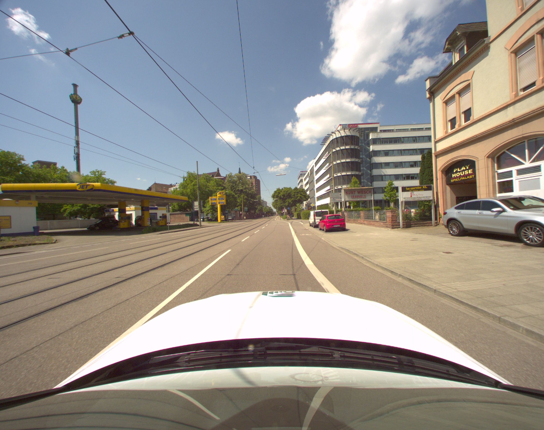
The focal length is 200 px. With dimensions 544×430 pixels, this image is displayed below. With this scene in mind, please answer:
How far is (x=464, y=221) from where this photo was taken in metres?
8.69

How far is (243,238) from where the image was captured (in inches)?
550

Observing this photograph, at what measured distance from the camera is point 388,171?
51.1 metres

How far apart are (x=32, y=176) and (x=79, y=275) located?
234 ft

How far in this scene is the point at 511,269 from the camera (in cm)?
448

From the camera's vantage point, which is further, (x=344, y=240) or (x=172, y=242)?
(x=172, y=242)

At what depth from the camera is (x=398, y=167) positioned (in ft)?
173

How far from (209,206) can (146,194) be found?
93.3ft

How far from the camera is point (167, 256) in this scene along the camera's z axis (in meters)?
8.36

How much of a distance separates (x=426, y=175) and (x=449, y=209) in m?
6.24

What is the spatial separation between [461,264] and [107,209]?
6876 centimetres

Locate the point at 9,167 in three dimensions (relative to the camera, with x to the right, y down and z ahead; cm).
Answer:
(-5873, -1014, 4484)

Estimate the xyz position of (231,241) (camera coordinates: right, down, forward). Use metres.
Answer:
(-2.71, 1.67, 12.47)

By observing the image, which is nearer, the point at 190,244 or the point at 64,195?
the point at 190,244

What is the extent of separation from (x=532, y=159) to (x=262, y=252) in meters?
12.2

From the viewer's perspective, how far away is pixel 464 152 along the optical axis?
458 inches

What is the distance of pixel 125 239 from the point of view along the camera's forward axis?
18091 millimetres

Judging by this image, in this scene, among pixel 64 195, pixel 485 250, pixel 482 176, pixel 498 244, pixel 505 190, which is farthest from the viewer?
pixel 64 195

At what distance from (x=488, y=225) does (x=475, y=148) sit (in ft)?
19.3

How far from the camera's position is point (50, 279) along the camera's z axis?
5.48 meters

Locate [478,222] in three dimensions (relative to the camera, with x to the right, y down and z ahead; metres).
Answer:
(8.02, 0.36, 8.04)

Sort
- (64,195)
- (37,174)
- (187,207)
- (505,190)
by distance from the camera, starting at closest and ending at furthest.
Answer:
(505,190) → (64,195) → (37,174) → (187,207)

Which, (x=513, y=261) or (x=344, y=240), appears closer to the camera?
(x=513, y=261)
